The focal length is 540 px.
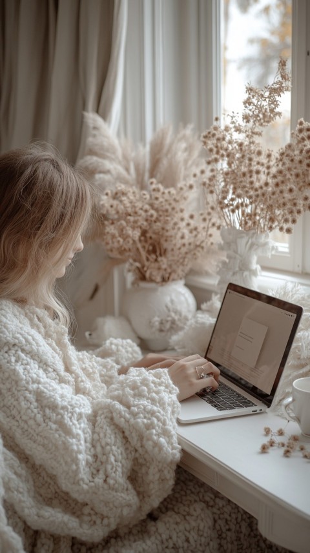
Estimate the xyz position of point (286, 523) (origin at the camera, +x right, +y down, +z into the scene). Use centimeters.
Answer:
(20, 37, 80)

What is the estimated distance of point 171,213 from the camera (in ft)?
4.83

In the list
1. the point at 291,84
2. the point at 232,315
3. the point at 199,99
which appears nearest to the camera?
the point at 232,315

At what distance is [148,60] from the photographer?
185cm

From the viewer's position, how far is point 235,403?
107 centimetres

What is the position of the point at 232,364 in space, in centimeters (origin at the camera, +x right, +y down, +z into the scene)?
(17, 19, 119)

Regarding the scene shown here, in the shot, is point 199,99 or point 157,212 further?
point 199,99

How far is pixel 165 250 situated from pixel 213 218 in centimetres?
17

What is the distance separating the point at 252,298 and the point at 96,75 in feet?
3.40

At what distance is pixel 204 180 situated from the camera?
1.31m

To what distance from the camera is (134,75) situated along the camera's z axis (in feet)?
6.19

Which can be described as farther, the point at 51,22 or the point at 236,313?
the point at 51,22

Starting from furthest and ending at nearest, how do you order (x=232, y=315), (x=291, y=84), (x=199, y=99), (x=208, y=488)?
(x=199, y=99), (x=291, y=84), (x=232, y=315), (x=208, y=488)

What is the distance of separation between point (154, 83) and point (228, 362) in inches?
43.5

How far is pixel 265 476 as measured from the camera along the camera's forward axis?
815 millimetres

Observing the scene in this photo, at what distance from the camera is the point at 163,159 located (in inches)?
65.3

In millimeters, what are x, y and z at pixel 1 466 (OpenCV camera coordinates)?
(-243, 300, 850)

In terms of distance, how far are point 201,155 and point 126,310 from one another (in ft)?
1.99

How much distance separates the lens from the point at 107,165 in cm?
162

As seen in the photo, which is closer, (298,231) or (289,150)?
(289,150)

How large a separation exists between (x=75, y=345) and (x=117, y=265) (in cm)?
30

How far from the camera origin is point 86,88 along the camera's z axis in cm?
181

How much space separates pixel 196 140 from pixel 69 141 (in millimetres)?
514
